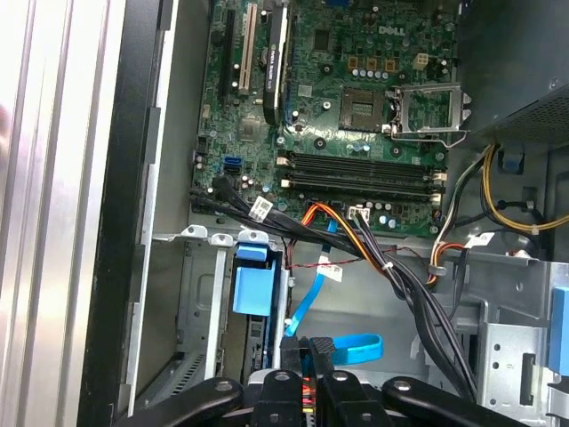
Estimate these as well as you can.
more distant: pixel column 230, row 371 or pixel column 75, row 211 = pixel column 75, row 211
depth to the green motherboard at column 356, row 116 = 0.35 m
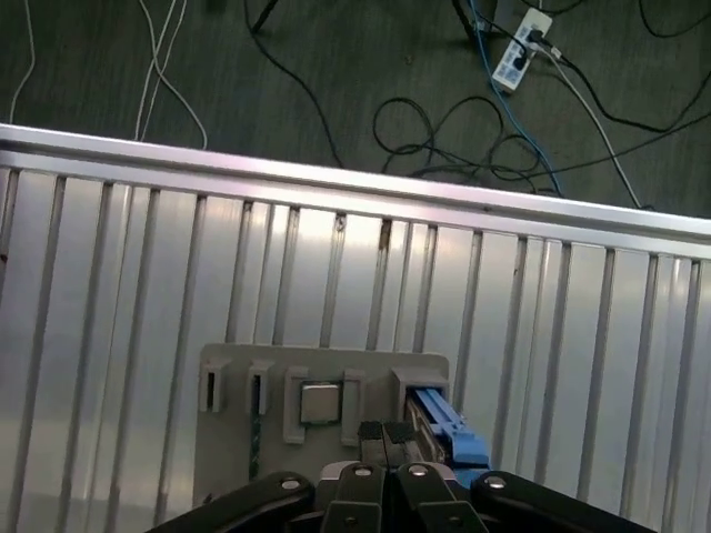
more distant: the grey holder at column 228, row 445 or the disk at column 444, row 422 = the grey holder
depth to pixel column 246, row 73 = 1.22 m
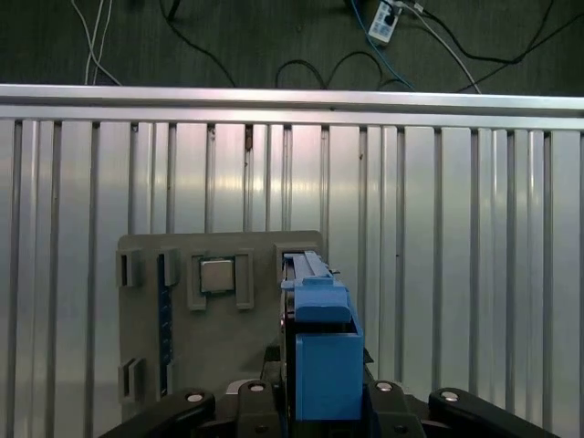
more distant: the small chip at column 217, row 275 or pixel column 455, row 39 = pixel column 455, row 39
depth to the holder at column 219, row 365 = 0.36 m
